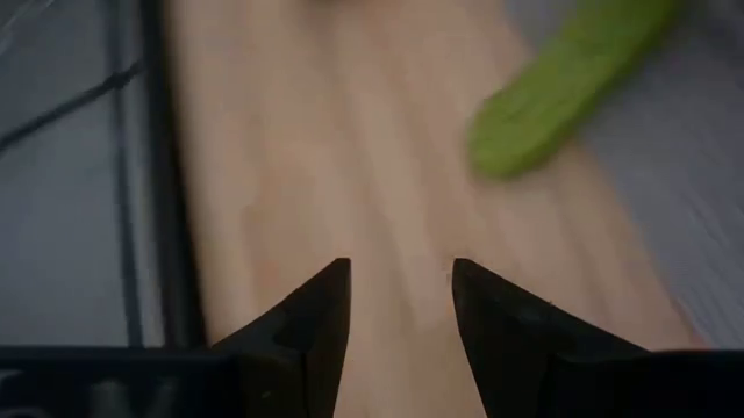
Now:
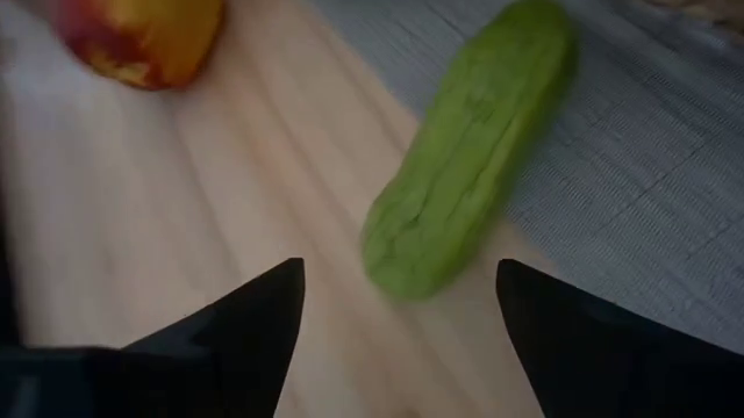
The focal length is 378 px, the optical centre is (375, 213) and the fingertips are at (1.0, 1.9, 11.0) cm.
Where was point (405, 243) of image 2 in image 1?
[500, 131]
